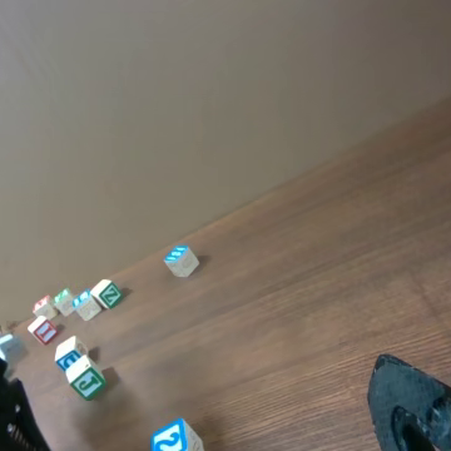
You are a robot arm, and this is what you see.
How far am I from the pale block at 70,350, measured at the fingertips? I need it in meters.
~0.434 meters

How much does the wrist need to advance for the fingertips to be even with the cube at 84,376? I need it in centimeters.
~25.8 centimeters

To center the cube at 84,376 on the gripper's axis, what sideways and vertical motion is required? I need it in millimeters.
left: 99 millimeters, down: 261 millimeters

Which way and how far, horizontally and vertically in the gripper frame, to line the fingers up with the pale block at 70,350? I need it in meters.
left: 0.128 meters, down: 0.273 meters

